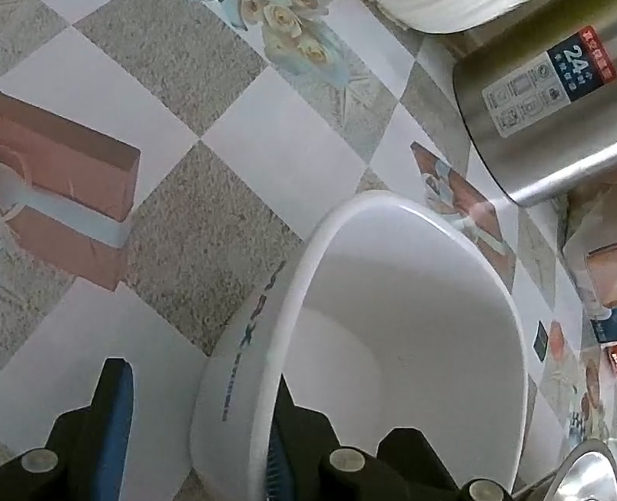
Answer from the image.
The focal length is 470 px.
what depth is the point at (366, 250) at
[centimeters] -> The depth is 14.9 cm.
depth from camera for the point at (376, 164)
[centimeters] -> I'd say 23.1 cm.
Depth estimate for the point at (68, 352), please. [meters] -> Around 0.121 m.
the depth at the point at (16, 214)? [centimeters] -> The point at (16, 214) sits about 12.0 cm away.
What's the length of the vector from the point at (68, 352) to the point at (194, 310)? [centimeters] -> I get 4.4 cm.
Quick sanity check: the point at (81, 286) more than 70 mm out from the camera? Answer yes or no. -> yes
